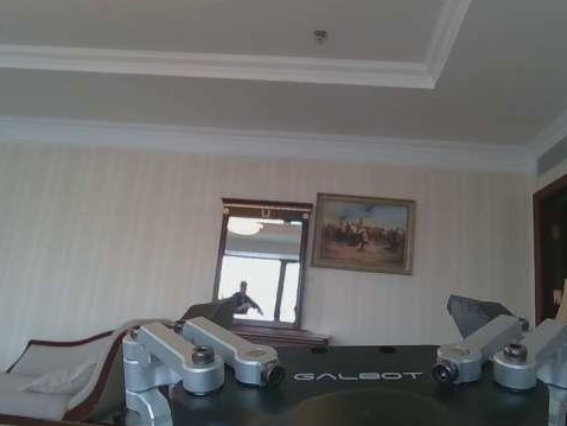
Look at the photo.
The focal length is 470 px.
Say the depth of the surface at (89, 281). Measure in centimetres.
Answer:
390.9
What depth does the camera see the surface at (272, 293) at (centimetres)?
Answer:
369.8
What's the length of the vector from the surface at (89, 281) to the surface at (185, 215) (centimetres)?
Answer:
92.8
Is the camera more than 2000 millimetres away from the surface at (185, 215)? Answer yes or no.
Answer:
Yes
